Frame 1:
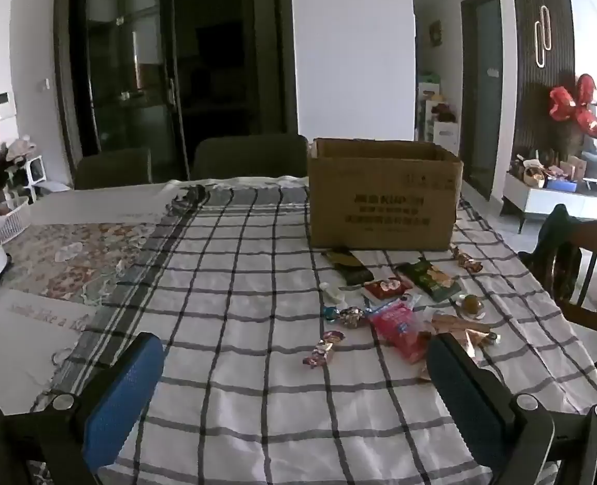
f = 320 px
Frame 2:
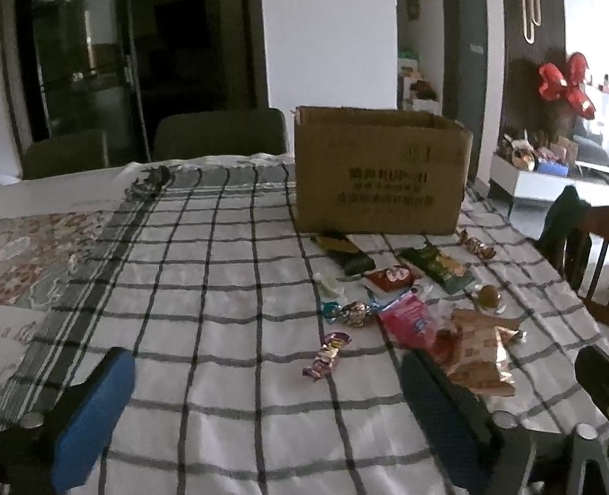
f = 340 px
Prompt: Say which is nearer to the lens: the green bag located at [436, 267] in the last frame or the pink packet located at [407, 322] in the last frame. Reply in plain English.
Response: Of the green bag located at [436, 267] in the last frame and the pink packet located at [407, 322] in the last frame, the shallower in depth is the pink packet.

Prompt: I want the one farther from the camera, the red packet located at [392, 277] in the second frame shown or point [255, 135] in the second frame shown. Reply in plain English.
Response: When the red packet located at [392, 277] in the second frame shown and point [255, 135] in the second frame shown are compared by camera distance, the farther is point [255, 135] in the second frame shown.

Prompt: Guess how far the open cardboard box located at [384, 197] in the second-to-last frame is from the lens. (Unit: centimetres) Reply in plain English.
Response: The open cardboard box located at [384, 197] in the second-to-last frame is at a depth of 45.2 centimeters.

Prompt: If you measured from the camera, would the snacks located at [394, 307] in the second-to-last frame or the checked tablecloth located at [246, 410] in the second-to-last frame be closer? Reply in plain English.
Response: In the depth comparison of the snacks located at [394, 307] in the second-to-last frame and the checked tablecloth located at [246, 410] in the second-to-last frame, the closer one is the checked tablecloth.

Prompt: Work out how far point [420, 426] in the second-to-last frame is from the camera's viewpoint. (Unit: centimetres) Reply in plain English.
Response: Relative to the camera, point [420, 426] in the second-to-last frame sits at a depth of 22.8 centimeters.

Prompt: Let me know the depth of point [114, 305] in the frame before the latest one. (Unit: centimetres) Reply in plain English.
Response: Point [114, 305] in the frame before the latest one lies at roughly 39.0 centimeters from the camera.

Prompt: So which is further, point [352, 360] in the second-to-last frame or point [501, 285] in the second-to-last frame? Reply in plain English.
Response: Checking point [352, 360] in the second-to-last frame against point [501, 285] in the second-to-last frame, the farther from the camera turns out to be point [501, 285] in the second-to-last frame.

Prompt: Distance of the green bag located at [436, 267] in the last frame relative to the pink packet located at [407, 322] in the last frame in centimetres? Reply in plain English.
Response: The pink packet located at [407, 322] in the last frame and the green bag located at [436, 267] in the last frame sit about 12.2 centimeters from each other.

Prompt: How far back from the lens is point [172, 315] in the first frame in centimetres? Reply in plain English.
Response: Measured from the camera, point [172, 315] in the first frame is 37.4 centimeters away.

